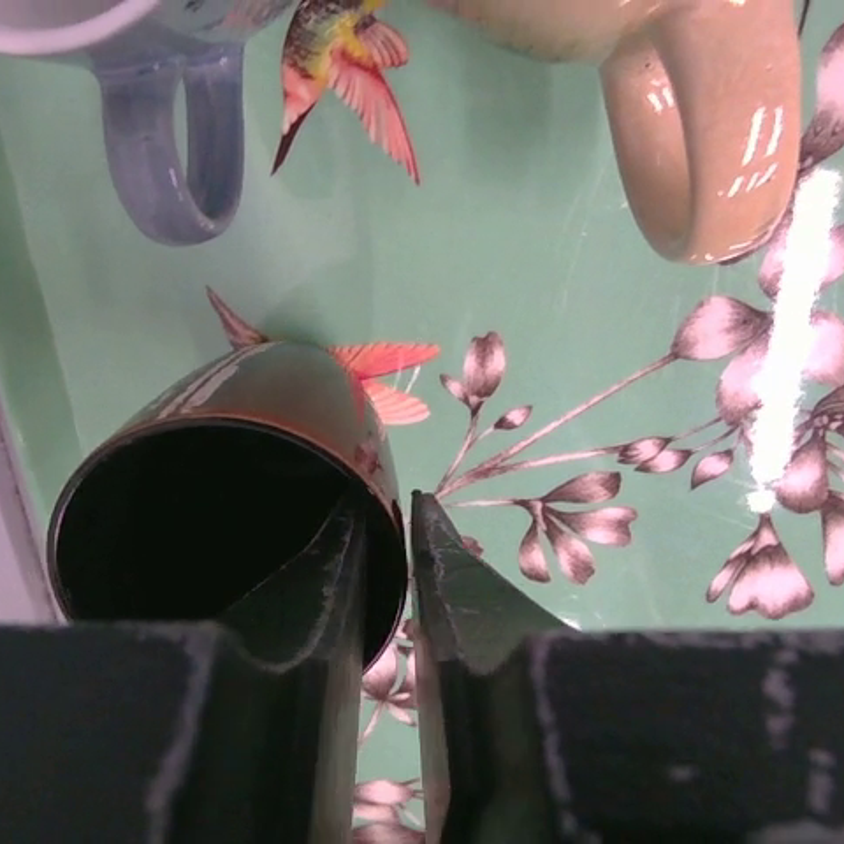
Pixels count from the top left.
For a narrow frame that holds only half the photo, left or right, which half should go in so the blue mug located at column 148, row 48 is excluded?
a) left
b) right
b
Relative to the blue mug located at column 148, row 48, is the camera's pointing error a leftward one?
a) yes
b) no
b
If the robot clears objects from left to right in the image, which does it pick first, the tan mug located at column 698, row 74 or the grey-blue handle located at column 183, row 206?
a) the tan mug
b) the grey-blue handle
b
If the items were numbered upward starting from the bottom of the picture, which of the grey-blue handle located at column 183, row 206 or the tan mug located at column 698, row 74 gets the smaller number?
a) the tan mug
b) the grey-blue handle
b
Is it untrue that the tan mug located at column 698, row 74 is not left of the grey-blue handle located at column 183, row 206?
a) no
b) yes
a
